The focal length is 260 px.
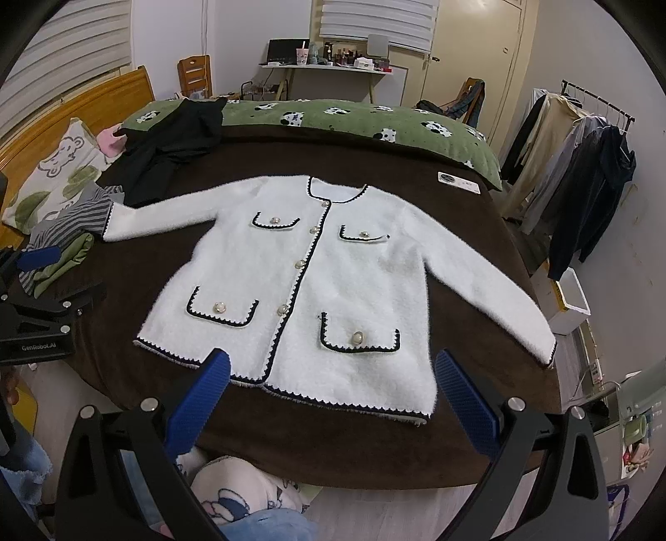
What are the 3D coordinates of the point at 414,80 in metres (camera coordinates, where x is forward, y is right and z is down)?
(1.692, 0.726, -1.741)

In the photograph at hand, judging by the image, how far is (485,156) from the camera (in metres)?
0.846

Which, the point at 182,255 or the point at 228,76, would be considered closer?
the point at 182,255

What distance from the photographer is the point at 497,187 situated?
87.4 centimetres

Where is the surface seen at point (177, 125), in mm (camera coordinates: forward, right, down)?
(808, -666, -651)

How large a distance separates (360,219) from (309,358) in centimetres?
36.3

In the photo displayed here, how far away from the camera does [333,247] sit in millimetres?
532

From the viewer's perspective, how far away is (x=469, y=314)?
44.9 cm

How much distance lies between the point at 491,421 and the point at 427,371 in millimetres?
323

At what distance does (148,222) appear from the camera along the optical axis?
21.71 inches

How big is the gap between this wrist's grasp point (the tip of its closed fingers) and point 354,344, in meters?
0.264

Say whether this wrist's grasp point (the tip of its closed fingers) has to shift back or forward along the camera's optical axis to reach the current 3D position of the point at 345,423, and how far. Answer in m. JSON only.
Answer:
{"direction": "forward", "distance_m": 0.184}

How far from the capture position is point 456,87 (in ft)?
5.379

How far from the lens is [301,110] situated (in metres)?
0.869

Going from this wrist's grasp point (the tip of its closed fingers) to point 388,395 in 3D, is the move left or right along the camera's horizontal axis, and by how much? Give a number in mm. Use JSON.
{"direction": "right", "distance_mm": 78}

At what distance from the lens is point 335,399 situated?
1.098ft

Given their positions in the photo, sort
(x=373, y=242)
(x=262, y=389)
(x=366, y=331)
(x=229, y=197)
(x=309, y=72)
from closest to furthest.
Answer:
(x=262, y=389)
(x=366, y=331)
(x=373, y=242)
(x=229, y=197)
(x=309, y=72)

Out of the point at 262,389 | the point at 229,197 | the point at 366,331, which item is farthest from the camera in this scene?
the point at 229,197

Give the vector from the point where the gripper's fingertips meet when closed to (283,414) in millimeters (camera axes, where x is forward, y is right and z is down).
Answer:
(187, -70, 154)

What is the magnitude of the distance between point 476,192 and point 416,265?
0.515 metres

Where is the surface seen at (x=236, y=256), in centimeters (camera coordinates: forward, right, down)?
(49.9, -19.6, -4.3)

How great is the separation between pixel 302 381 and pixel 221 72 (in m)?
2.716

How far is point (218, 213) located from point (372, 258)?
0.387 metres

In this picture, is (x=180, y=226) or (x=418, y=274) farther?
(x=180, y=226)

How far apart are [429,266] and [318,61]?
2.102m

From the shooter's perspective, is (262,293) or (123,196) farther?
(123,196)

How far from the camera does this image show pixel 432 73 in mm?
1597
